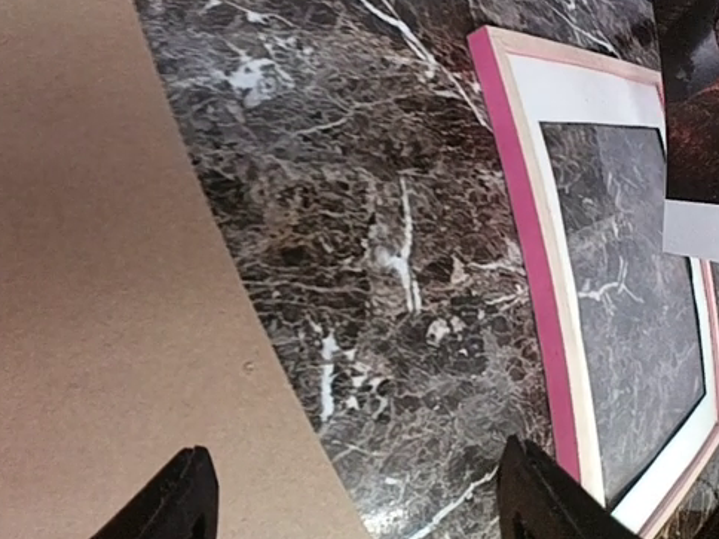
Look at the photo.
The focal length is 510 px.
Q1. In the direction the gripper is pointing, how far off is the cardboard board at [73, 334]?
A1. 67mm

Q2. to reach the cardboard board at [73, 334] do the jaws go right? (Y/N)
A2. N

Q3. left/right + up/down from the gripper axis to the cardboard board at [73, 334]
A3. 103mm to the left, then 24mm down

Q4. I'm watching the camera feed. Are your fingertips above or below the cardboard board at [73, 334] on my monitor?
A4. below

